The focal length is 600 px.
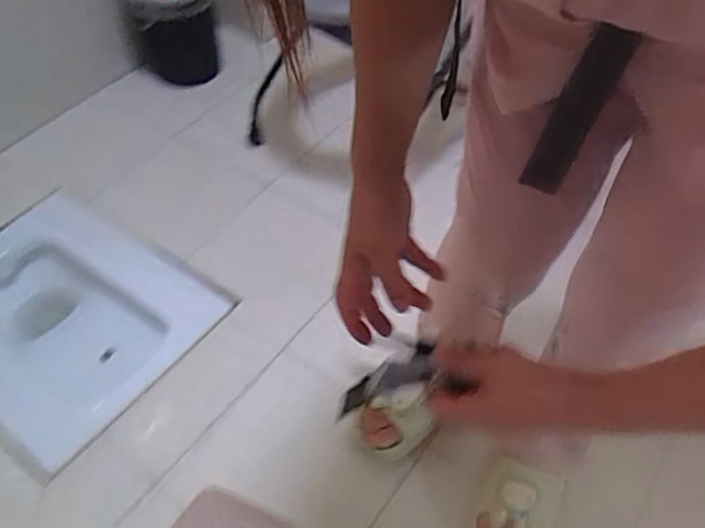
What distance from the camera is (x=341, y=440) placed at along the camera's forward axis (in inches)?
38.76

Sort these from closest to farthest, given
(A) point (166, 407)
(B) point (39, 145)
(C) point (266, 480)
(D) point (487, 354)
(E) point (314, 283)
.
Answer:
1. (D) point (487, 354)
2. (C) point (266, 480)
3. (A) point (166, 407)
4. (E) point (314, 283)
5. (B) point (39, 145)

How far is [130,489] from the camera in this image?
927 millimetres

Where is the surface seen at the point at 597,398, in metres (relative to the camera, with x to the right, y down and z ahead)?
(0.160, 0.088, 0.398)

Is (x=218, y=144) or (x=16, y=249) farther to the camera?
(x=218, y=144)

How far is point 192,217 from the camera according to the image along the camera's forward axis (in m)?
1.548

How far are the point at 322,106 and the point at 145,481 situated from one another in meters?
0.896

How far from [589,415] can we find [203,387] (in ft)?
2.585

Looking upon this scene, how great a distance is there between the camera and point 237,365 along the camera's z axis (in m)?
1.083

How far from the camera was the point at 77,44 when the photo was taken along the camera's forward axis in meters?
1.577

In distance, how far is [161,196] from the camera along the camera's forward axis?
1.599m

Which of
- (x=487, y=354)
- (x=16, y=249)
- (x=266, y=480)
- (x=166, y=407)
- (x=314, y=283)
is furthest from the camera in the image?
(x=16, y=249)

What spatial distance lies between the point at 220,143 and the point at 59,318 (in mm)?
651

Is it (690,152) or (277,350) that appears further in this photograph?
(277,350)

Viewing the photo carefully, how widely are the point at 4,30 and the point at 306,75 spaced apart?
29.36 inches

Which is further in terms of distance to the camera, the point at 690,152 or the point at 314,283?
the point at 314,283

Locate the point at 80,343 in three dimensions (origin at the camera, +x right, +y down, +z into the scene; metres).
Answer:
(-0.562, 0.163, 1.223)

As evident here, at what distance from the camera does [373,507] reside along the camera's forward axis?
0.918m

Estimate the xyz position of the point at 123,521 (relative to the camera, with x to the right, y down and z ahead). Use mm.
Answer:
(-348, 391, 898)

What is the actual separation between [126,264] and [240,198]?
0.352 metres

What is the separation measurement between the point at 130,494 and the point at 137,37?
4.111 ft

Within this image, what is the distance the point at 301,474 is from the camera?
94.3 centimetres

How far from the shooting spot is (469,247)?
65.7 cm
